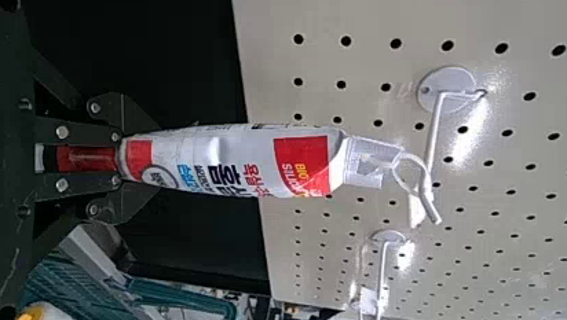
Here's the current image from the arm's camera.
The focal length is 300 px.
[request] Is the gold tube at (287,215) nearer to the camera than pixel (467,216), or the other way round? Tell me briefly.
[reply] I don't see any gold tube in this image.
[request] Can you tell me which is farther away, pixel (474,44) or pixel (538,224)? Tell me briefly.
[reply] Pixel (538,224) is deeper.
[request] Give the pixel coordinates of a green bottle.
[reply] This photo doesn't show any green bottle.
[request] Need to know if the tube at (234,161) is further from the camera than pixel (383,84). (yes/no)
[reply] No
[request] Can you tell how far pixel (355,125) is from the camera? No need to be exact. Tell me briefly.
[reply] 9 inches or so.
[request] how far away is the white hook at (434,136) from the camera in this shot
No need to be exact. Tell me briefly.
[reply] Close to 6 inches.
